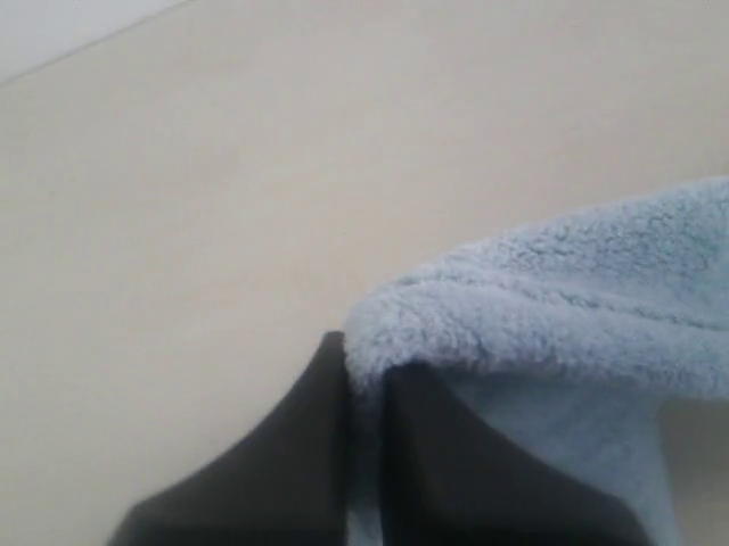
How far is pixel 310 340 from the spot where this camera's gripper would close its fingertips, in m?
0.223

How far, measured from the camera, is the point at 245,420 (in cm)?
33.0

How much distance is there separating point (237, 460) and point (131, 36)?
0.537 meters

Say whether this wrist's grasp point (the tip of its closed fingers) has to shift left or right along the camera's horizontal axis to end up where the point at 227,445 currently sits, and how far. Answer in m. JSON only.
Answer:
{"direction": "left", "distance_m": 0.080}

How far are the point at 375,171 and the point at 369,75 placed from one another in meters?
0.085

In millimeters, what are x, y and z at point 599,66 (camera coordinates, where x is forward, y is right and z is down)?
(363, 152, -116)

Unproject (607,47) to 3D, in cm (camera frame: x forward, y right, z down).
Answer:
(36.7, 15.9, -13.0)

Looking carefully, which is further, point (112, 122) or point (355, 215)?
point (112, 122)

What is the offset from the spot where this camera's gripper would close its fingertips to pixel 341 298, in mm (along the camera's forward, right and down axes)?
(226, -15, 0)

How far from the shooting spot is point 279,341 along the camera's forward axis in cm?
34.5

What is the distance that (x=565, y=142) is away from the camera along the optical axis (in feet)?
1.136

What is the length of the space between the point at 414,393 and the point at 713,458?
23.7 cm

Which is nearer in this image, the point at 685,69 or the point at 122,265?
the point at 685,69

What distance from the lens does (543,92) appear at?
0.367m

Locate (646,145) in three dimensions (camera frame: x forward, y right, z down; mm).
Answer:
(331, 166, -60)

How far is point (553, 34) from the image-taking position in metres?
0.384

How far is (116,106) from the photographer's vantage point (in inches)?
19.00

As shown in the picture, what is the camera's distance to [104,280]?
406 millimetres

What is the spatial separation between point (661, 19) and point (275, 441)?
396 mm

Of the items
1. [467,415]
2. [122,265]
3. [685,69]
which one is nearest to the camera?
[467,415]

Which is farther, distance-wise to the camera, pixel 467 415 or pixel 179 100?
pixel 179 100

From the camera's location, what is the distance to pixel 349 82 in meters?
0.419

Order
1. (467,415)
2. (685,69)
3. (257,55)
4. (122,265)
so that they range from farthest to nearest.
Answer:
(257,55)
(122,265)
(685,69)
(467,415)

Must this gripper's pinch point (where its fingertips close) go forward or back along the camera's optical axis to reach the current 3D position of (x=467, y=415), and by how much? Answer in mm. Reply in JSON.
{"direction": "back", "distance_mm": 38}

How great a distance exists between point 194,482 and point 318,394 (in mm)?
28

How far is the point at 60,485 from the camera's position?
34.8cm

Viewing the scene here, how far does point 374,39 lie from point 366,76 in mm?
35
